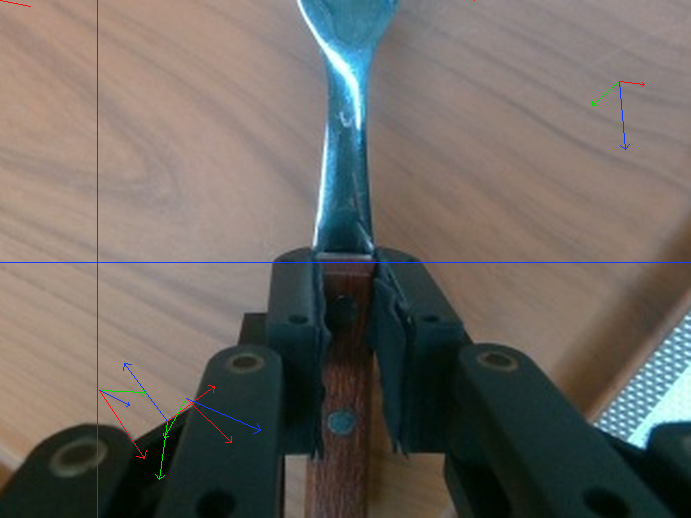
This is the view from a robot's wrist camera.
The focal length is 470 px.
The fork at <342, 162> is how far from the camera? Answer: 3.6 inches
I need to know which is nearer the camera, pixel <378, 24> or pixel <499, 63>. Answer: pixel <378, 24>
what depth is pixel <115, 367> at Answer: 5.6 inches
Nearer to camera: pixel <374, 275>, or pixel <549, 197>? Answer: pixel <374, 275>
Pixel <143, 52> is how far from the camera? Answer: 4.8 inches
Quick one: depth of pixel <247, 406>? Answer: 2.4 inches
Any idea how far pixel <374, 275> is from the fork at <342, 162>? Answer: 0.9 inches
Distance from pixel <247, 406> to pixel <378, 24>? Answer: 2.7 inches
